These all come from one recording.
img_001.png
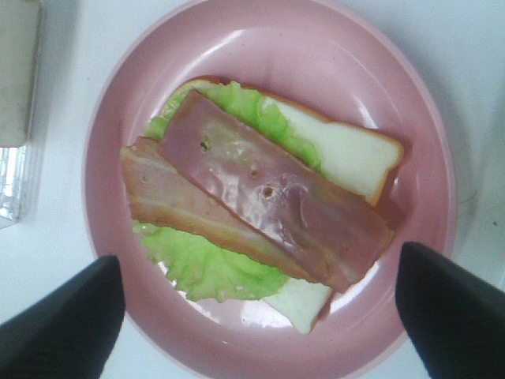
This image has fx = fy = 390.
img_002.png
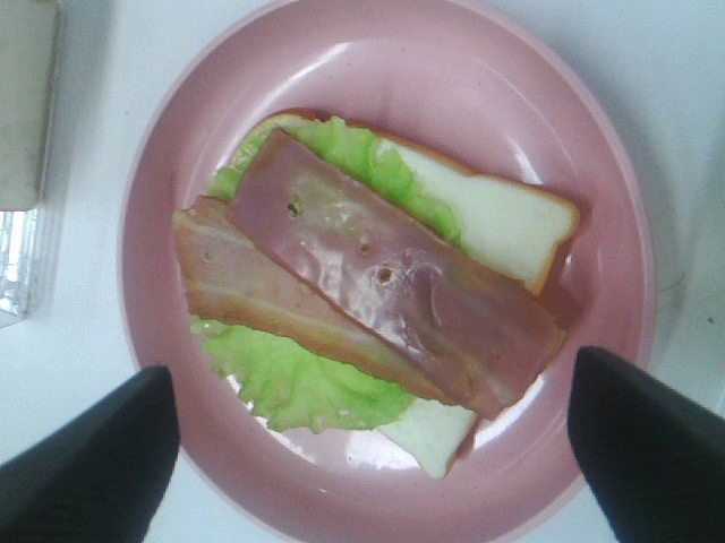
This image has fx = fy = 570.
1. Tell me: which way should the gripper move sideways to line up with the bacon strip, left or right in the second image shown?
right
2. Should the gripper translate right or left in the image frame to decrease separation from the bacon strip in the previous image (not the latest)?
right
